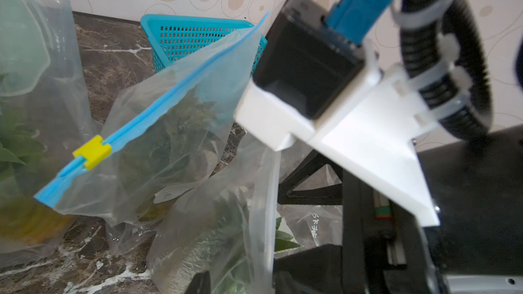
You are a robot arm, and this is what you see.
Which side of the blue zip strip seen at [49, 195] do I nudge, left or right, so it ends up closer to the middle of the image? Left.
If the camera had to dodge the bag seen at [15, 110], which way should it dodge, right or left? Right.
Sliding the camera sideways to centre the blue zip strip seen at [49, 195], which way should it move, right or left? Left.
